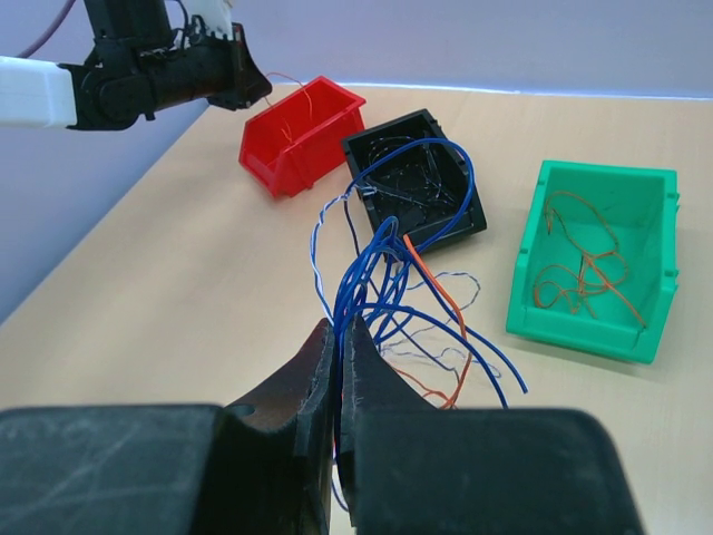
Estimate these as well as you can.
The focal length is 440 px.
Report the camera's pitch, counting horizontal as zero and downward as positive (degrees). Approx. 50 degrees.
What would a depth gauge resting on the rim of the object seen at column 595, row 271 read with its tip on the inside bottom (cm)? Approx. 7.4 centimeters.
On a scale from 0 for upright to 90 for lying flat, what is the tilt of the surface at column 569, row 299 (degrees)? Approx. 88 degrees.
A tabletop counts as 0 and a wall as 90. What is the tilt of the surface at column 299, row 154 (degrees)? Approx. 84 degrees.
